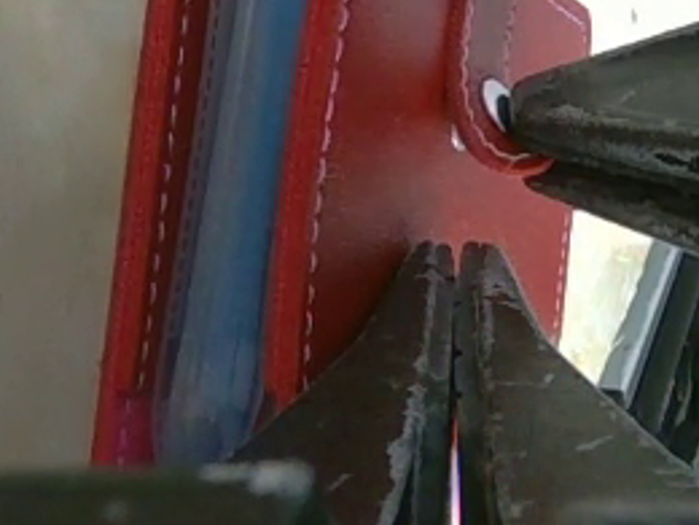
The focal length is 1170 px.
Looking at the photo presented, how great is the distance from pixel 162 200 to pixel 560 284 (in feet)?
0.339

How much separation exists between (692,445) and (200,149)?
11.84 inches

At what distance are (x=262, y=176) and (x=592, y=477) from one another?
0.054 m

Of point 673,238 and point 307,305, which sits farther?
point 673,238

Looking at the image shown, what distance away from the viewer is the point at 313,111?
4.38 inches

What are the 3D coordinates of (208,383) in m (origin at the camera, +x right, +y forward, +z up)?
(-0.014, 0.121, -0.012)

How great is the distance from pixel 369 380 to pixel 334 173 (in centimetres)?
2.5

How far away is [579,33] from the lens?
20.4cm

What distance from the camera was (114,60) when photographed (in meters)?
0.113

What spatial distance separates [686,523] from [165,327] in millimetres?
93

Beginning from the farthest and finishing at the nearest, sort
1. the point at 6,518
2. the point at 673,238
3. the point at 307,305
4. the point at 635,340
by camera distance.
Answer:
the point at 635,340
the point at 673,238
the point at 307,305
the point at 6,518

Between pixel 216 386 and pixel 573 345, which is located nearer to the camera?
pixel 216 386

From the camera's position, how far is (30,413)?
0.364 ft

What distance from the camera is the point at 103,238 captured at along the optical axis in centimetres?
11.6

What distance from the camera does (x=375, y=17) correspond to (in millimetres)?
120

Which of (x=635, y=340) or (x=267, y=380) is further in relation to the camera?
(x=635, y=340)

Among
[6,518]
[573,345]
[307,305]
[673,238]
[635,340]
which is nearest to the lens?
[6,518]

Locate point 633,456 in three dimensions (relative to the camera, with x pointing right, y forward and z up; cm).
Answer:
(2.0, 8.2, -1.3)

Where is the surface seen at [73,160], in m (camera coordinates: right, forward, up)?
(-0.025, 0.110, 0.010)

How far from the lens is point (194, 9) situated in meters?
0.118

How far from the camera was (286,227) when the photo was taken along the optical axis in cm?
11.3

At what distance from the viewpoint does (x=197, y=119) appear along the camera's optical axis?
4.75 inches
